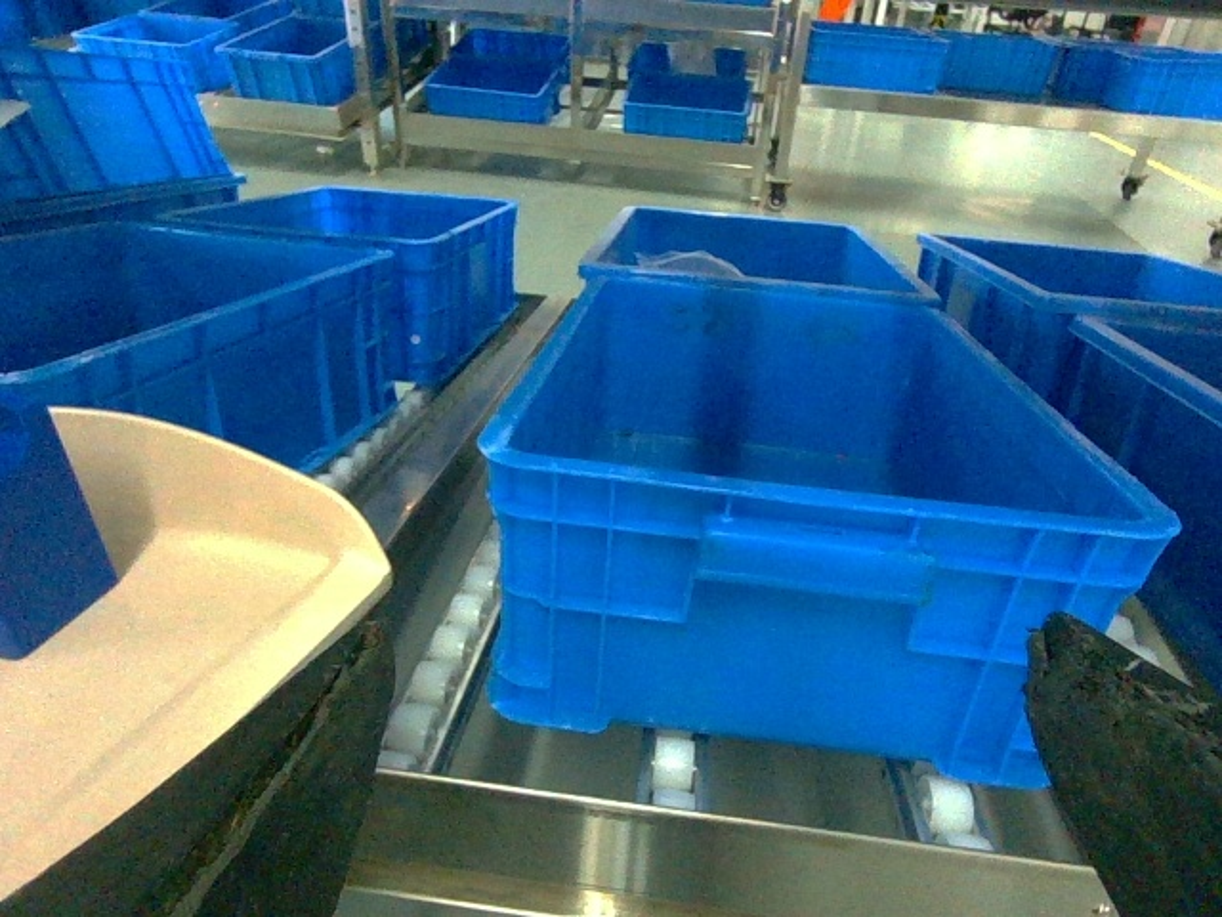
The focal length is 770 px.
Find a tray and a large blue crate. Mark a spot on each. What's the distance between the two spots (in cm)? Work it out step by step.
Tray: pixel (172, 610), depth ≈ 28.3 cm
Large blue crate: pixel (800, 516), depth ≈ 34.1 cm
Difference in the image plane ≈ 24.9 cm
Depth difference = 34.1 - 28.3 = 5.8 cm
Total distance = √(difference in the image plane² + depth difference²) = √(24.9² + 5.8²) = 25.6 cm
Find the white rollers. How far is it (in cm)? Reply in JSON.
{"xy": [671, 765], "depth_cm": 41.3}
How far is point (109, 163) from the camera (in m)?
0.976
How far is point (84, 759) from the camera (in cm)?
23.1
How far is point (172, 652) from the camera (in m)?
0.266
